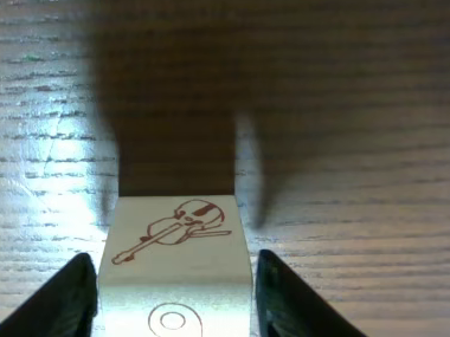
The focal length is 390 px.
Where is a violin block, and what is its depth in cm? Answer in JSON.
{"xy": [175, 277], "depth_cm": 7.4}
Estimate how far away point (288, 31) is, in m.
0.081
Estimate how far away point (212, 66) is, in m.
0.085
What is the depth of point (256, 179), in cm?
9.7
